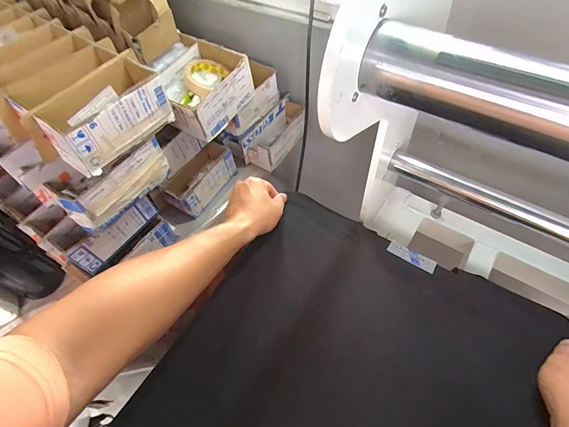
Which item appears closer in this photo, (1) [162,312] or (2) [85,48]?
(1) [162,312]

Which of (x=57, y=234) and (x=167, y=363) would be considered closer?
(x=167, y=363)

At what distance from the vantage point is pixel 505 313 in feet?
1.40

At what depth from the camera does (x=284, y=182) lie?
975mm

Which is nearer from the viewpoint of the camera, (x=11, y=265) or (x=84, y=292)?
(x=84, y=292)

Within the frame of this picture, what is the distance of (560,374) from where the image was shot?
33.5cm

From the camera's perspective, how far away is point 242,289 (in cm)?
45.9

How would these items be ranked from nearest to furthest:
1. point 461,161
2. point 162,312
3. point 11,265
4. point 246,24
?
1. point 162,312
2. point 11,265
3. point 461,161
4. point 246,24

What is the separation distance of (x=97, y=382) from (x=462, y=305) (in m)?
0.43

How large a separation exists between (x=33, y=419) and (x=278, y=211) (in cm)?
33.9

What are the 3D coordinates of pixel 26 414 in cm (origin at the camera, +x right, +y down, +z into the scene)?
(-17.4, 13.6, 21.6)

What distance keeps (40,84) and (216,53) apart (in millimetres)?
296

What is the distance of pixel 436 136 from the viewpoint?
639 mm

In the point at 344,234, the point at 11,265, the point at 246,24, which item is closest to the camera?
the point at 344,234

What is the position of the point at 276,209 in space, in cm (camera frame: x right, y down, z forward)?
(-1.2, -0.6, 47.5)

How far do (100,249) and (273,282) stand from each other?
30.2cm

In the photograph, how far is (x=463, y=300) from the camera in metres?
0.44

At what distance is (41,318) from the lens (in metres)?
0.26

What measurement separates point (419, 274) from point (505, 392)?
164 mm

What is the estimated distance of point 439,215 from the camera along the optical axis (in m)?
0.64

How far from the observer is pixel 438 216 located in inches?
25.21

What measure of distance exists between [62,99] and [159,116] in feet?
0.40

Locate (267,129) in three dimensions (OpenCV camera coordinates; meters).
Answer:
(-0.041, -0.209, 0.795)
